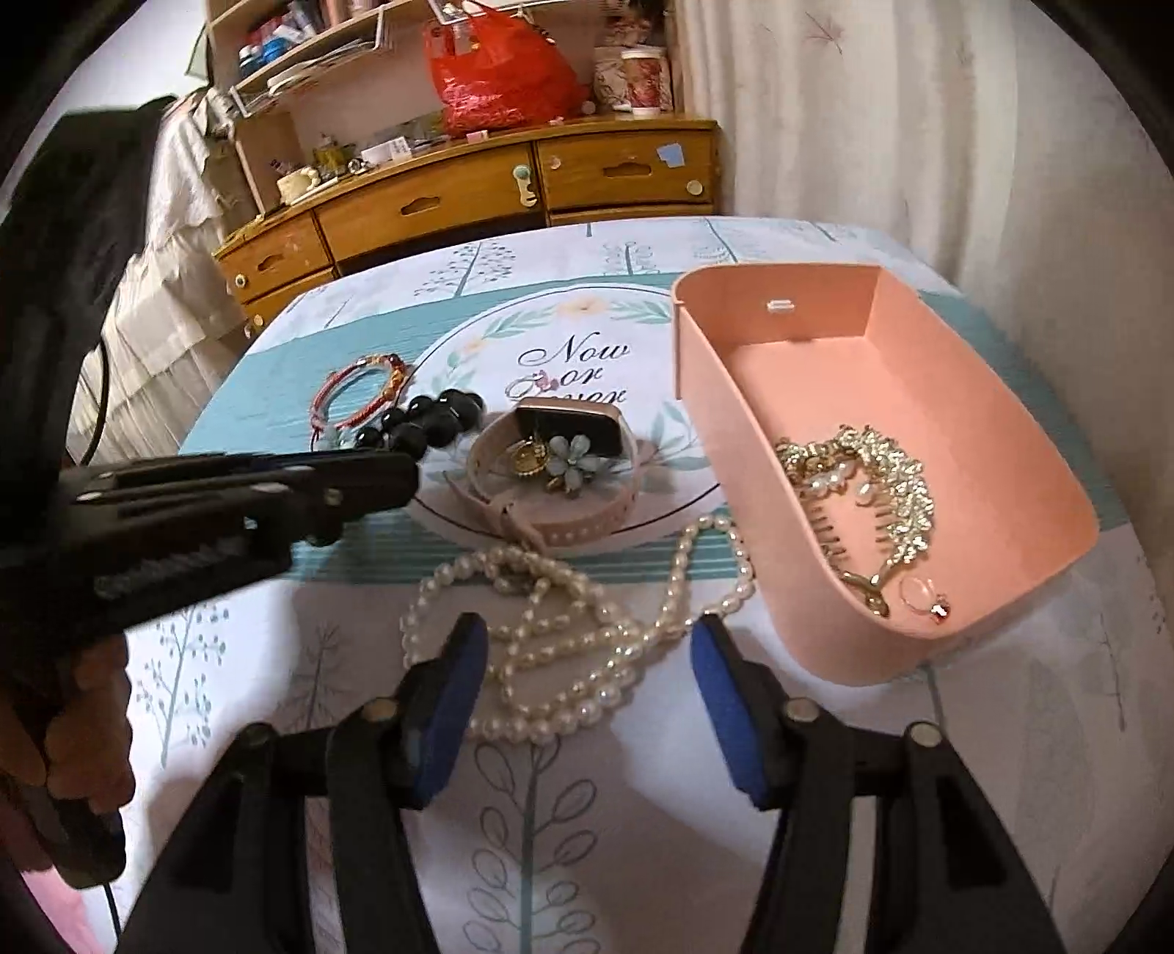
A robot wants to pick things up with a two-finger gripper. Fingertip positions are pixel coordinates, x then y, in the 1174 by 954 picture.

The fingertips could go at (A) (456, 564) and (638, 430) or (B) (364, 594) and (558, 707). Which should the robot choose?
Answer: A

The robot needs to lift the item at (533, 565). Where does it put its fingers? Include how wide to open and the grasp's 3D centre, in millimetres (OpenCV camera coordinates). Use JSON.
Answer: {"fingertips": [[458, 462], [649, 524]], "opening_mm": 84, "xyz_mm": [-17, -6, 166]}

